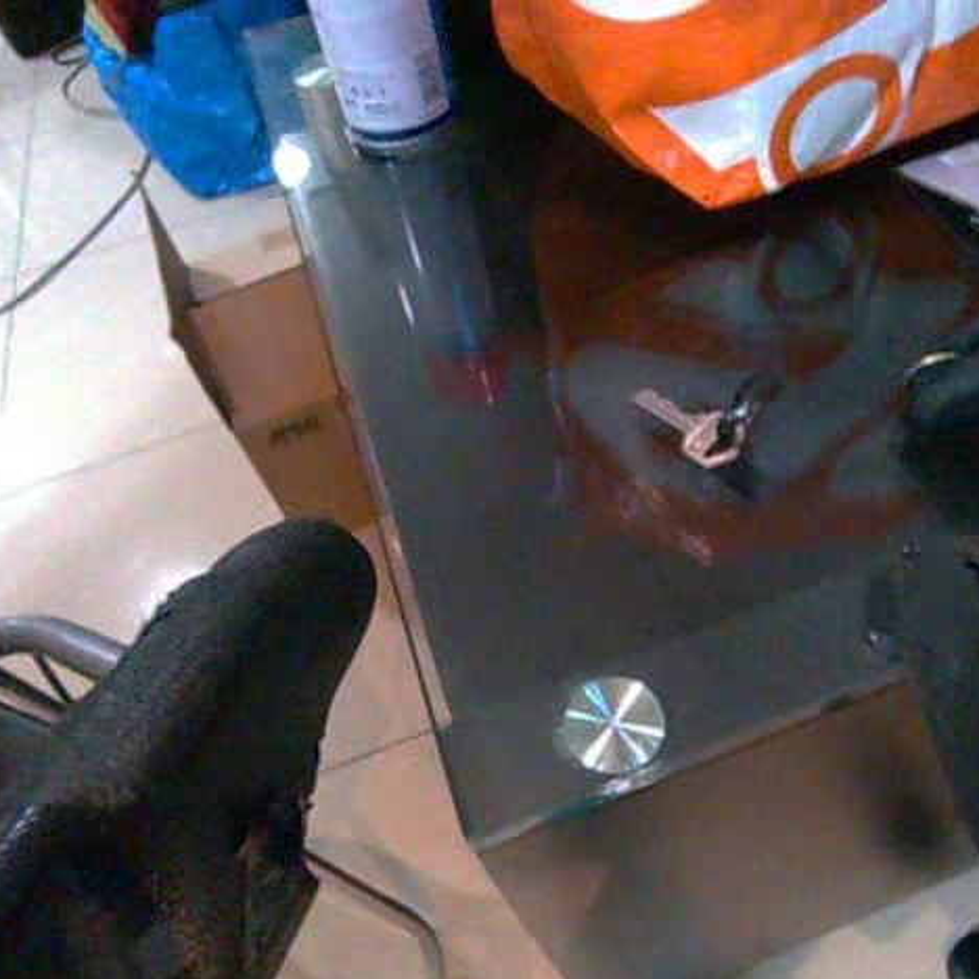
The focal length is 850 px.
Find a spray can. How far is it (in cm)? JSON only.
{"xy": [381, 42], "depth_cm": 40.0}
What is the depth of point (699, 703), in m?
0.250
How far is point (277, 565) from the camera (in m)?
0.084
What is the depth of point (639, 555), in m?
0.281
